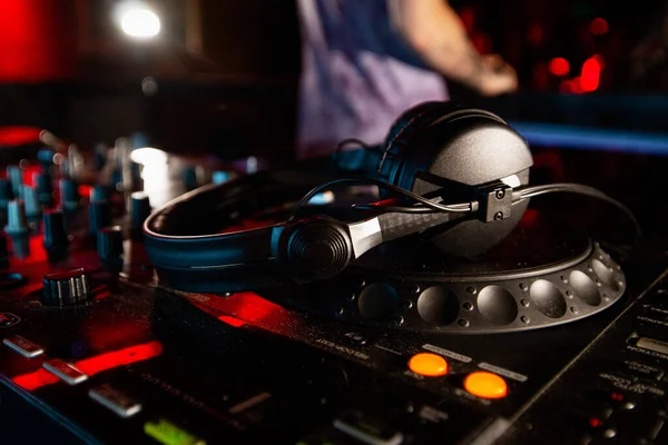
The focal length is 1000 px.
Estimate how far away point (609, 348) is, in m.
0.421
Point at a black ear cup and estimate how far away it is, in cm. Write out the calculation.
Pixel: (455, 165)
Edges: (412, 108), (508, 233)
Apparent size = sqrt((508 - 412)^2 + (233 - 108)^2) = 158 px
Actual size: about 7.4 cm
Depth = focal length * actual size / apparent size = 1000 * 7.4 / 158 = 46.8 cm
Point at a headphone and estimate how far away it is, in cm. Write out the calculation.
Pixel: (331, 243)
Edges: (150, 259), (531, 156)
Apparent size = sqrt((531 - 150)^2 + (259 - 156)^2) = 395 px
Actual size: about 18.4 cm
Depth = focal length * actual size / apparent size = 1000 * 18.4 / 395 = 46.6 cm
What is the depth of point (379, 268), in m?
0.451
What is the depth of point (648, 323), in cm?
44.3
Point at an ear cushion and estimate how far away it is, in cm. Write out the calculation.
Pixel: (414, 127)
Edges: (376, 169), (458, 104)
Apparent size = sqrt((458 - 376)^2 + (169 - 104)^2) = 105 px
Actual size: about 5.0 cm
Depth = focal length * actual size / apparent size = 1000 * 5.0 / 105 = 47.6 cm
